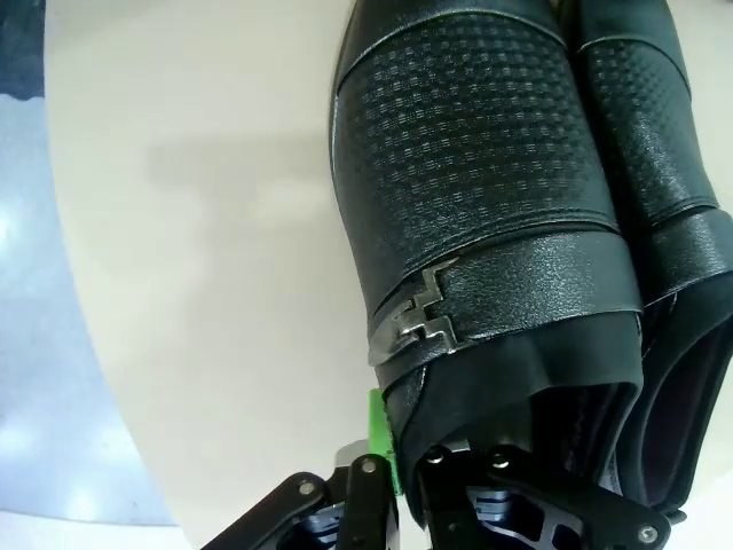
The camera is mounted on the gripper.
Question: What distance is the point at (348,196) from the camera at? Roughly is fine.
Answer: Roughly 13 centimetres.

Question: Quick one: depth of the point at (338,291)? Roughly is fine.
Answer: Roughly 18 centimetres.

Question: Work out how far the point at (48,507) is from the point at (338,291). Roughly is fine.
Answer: Roughly 191 centimetres.

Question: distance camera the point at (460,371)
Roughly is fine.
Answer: Roughly 10 centimetres.

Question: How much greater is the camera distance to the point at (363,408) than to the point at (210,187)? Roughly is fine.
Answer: Roughly 4 centimetres.

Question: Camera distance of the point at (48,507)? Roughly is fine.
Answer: Roughly 119 centimetres.

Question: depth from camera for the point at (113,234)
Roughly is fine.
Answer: Roughly 15 centimetres.

